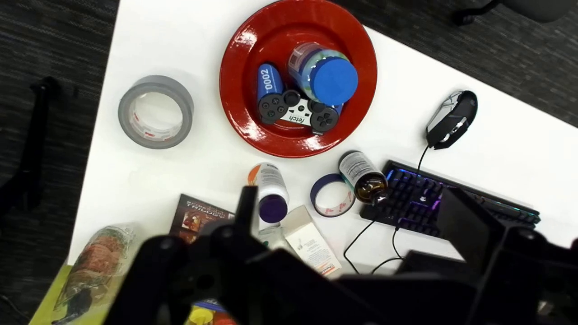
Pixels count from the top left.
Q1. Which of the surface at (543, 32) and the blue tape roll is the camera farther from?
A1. The farther one is the surface at (543, 32).

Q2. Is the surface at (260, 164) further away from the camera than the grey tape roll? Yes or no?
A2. yes

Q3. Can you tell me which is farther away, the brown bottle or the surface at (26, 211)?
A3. The surface at (26, 211) is the more distant one.

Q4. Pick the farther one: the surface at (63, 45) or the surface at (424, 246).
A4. the surface at (63, 45)

